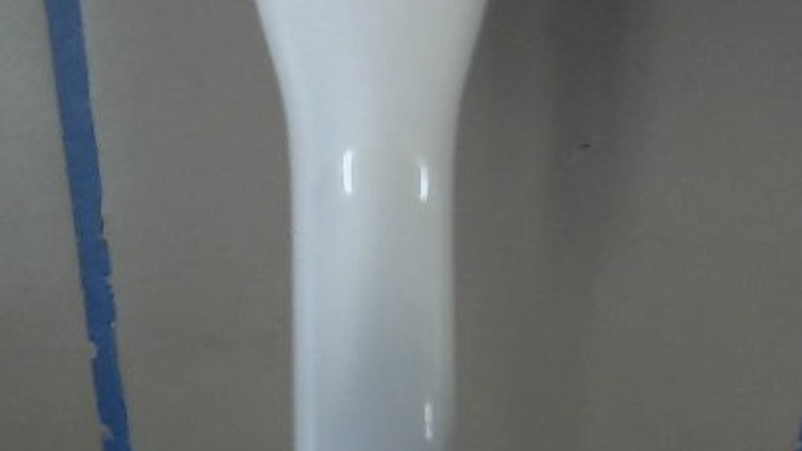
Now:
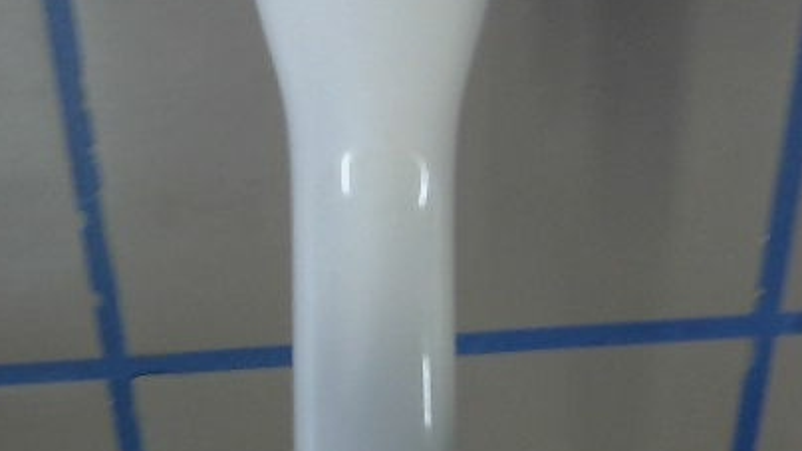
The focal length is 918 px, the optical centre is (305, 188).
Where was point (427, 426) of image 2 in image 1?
moved
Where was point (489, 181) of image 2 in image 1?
[527, 327]
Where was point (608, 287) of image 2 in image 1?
[642, 435]
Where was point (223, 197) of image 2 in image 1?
[247, 333]
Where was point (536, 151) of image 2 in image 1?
[579, 300]
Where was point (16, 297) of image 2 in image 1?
[18, 425]
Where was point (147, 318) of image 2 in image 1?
out of view
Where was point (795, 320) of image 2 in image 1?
out of view
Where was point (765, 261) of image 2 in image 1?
out of view
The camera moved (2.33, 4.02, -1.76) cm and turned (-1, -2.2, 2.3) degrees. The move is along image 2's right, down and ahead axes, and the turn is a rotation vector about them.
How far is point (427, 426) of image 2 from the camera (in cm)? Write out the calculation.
Same point in image 1: it moved, so can't triangulate
Depth by eye ≈ 12.2 cm
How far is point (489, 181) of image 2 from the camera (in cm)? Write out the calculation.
Same point in image 1: (527, 327)
Lens distortion: small
With the camera's turn undone = (527, 327) rotated by (1, 2.2, -2.3) degrees = (569, 302)
Parallax in y = 302 - 181 = 121 px
Pixels from centre = 302 - 188 = 114 px
Depth = (focal length · move down - pixels from centre · move ahead) / parallax = (918 · 4.02 - 114 · (-1.76)) / 121 = (3690.36 - (-200.64)) / 121 = 3891 / 121 = 32.2 cm
